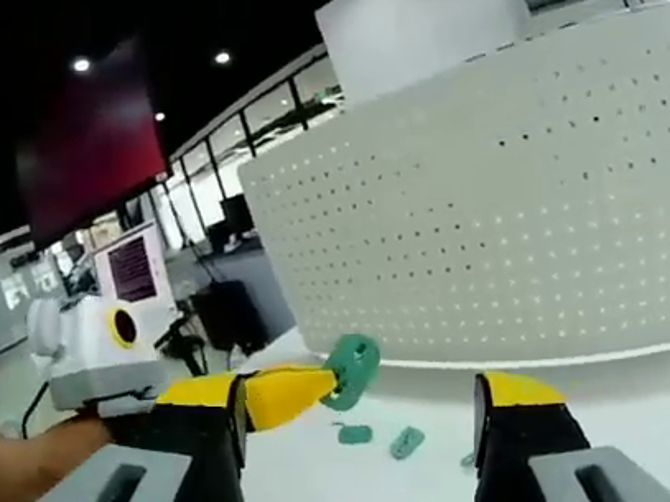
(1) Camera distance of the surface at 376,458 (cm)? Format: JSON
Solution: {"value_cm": 34.6}
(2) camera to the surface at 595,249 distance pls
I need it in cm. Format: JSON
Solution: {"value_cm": 28.7}
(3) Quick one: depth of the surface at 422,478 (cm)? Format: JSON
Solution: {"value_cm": 29.4}
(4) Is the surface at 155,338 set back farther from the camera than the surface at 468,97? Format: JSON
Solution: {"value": true}
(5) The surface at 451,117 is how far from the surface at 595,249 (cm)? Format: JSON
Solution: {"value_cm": 20.8}
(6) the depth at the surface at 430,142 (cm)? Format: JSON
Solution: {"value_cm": 35.5}
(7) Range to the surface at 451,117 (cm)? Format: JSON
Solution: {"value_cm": 32.9}
